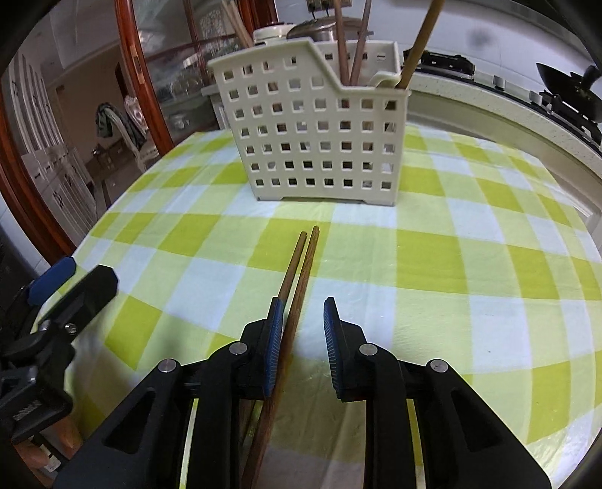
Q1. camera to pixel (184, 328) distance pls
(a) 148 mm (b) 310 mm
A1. a

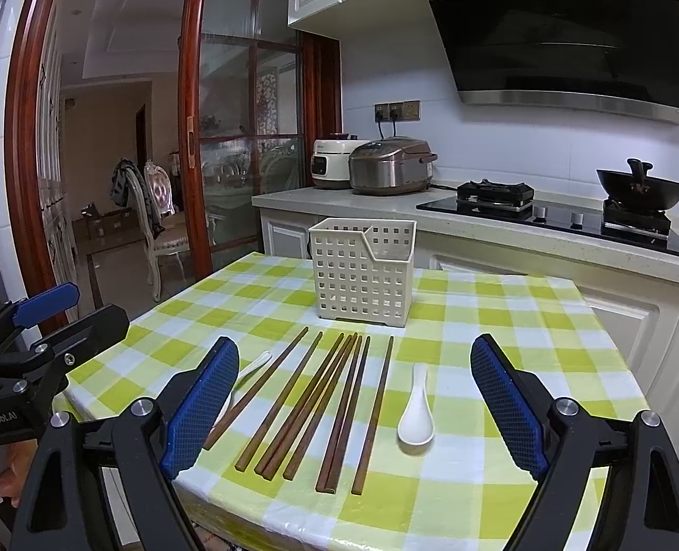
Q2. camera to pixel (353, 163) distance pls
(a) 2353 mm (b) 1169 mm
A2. b

